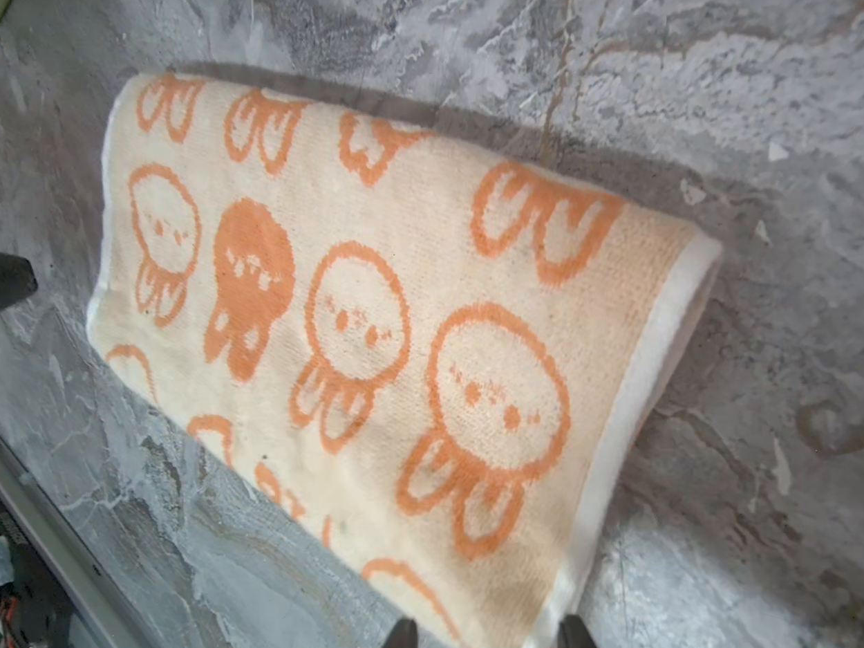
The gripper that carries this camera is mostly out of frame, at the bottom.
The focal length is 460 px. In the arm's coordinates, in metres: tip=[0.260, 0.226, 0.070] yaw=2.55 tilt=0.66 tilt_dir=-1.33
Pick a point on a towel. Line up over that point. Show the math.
Towel: at (409, 321)
Spot straight below the gripper: (544, 579)
Error right in the picture ≈ -0.044 m
Error up in the picture ≈ 0.064 m
Picture right, in the arm's axes = (cos(yaw), sin(yaw)) = (cos(2.55), sin(2.55)) = (-0.830, 0.558)
Picture up, in the arm's axes = (-sin(yaw), cos(yaw)) = (-0.558, -0.830)
Move = error right * picture right + error up * picture up = -0.044 * (-0.830, 0.558) + 0.064 * (-0.558, -0.830) = (0.001, -0.078) m
Target = tip + move = (0.260, 0.226) + (0.001, -0.078) = (0.261, 0.148) m
Length of the move = sqrt(0.001^2 + (-0.078)^2) = 0.078 m
Lined up to begin with (within 0.02 m)? 0.078 >= 0.02, so no
